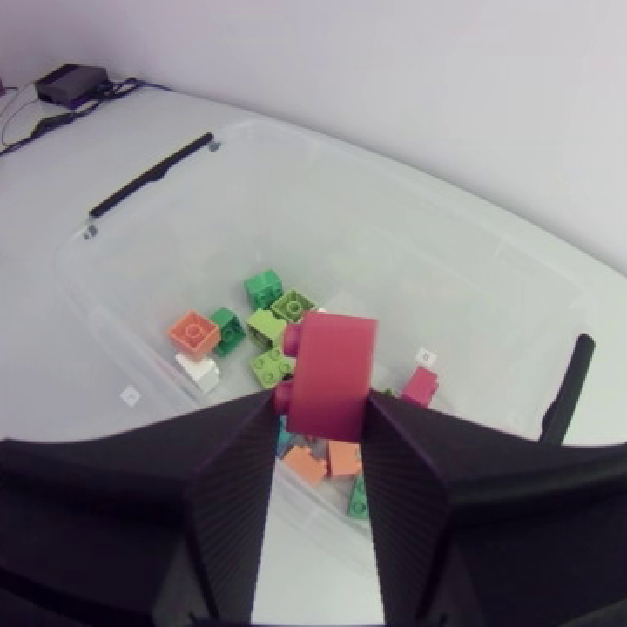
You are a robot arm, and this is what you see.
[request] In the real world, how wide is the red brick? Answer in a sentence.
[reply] Side to side, the width of the red brick is about 1.9 cm.
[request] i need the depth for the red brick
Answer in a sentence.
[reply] The red brick has a depth from the camera of 9.5 cm.
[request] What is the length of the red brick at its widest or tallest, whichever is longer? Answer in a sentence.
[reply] The longest side of the red brick is approximately 3.1 cm.
